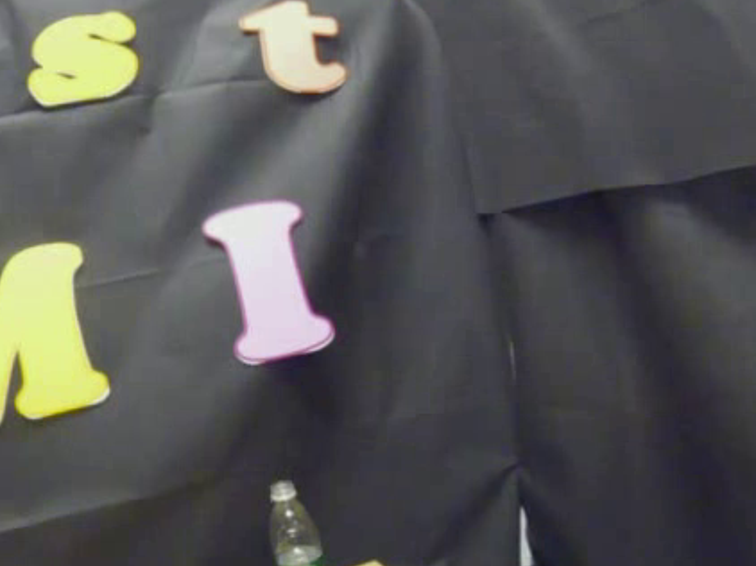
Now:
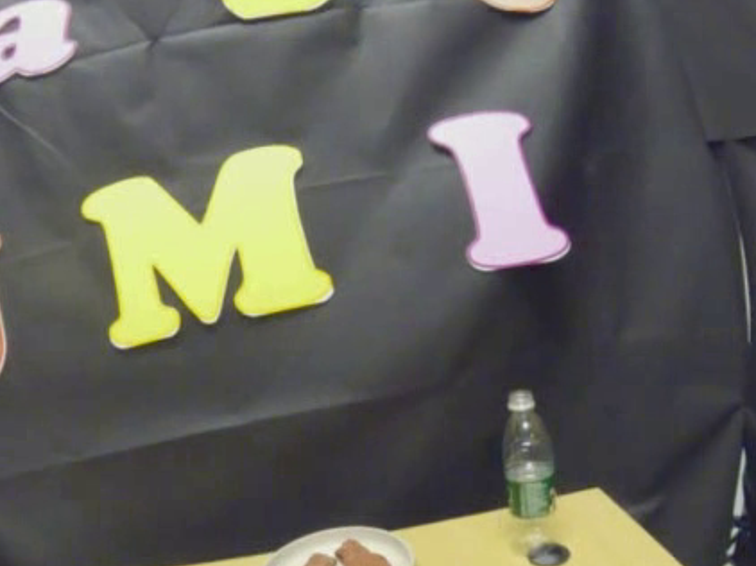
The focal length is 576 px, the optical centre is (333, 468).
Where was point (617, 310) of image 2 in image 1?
[385, 389]
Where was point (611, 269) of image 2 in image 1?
[378, 350]
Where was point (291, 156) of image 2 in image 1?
[71, 254]
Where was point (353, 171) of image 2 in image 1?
[130, 268]
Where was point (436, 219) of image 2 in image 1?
[207, 314]
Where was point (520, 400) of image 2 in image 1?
[282, 490]
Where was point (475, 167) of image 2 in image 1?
[245, 260]
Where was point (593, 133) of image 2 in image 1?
[366, 215]
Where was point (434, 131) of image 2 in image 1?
[209, 224]
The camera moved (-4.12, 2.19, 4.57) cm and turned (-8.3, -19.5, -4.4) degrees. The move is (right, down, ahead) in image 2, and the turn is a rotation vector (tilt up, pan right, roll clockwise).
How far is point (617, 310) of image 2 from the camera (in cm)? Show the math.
Match in image 1: (385, 389)
Lens distortion: too large to triangulate
Depth by eye ≈ 83.2 cm
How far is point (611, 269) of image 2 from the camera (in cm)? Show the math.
Match in image 1: (378, 350)
Lens distortion: too large to triangulate
Depth by eye ≈ 81.3 cm
